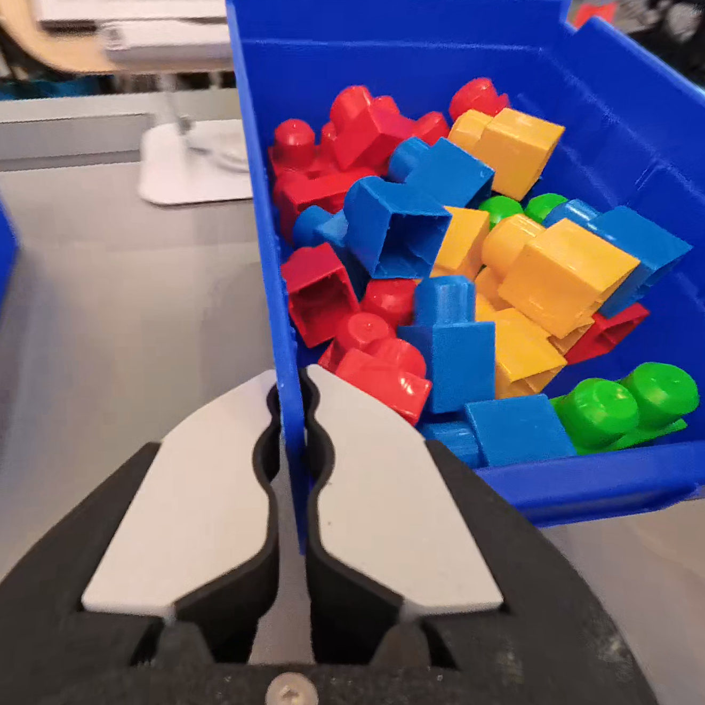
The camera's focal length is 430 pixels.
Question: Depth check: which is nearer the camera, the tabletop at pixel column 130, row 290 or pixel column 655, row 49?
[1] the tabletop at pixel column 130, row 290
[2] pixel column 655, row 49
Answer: 1

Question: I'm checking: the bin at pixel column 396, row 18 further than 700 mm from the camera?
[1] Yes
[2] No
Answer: 2

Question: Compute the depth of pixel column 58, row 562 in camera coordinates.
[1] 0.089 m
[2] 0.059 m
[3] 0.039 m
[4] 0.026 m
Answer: 2

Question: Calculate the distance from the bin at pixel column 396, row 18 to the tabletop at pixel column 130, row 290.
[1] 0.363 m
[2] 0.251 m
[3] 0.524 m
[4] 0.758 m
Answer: 2

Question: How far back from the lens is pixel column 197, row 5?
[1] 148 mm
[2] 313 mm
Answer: 2

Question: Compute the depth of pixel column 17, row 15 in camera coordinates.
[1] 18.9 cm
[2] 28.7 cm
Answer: 2

